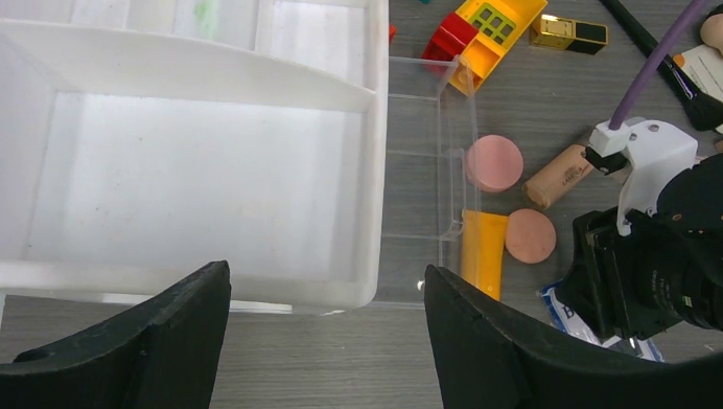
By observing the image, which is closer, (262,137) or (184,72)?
(184,72)

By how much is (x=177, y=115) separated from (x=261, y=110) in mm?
41

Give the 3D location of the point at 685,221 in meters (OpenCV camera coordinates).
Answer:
(0.163, 0.009, 0.235)

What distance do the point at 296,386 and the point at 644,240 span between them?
0.292 m

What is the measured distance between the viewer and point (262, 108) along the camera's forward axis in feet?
0.734

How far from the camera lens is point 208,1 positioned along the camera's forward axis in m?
0.233

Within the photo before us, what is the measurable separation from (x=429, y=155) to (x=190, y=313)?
373 mm

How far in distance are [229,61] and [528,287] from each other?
35.5 cm

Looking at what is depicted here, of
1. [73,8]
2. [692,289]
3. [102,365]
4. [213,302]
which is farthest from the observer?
[692,289]

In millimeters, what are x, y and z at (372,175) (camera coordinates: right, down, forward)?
(5, -13, 202)

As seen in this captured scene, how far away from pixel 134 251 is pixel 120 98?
0.252 ft

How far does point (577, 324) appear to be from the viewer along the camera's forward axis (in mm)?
431

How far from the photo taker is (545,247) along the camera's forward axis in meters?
0.441

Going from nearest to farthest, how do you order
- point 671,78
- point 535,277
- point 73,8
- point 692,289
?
1. point 73,8
2. point 692,289
3. point 535,277
4. point 671,78

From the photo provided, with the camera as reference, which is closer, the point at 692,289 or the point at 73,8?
the point at 73,8

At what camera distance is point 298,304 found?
17.2 cm

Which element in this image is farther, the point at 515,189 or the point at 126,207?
the point at 515,189

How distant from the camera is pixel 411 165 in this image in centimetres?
44.8

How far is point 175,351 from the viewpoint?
0.309 feet

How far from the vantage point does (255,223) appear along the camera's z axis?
208 mm

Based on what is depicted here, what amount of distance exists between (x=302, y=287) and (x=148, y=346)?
91mm

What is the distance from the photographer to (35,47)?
177 millimetres

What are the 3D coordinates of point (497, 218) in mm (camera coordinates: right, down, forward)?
(129, 13, 440)
